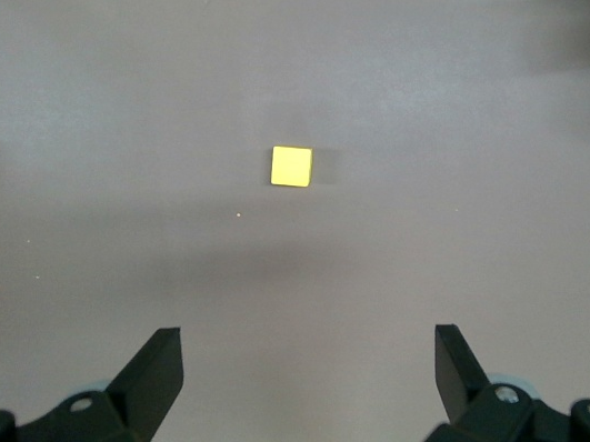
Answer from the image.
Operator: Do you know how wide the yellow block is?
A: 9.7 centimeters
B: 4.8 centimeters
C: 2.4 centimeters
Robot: B
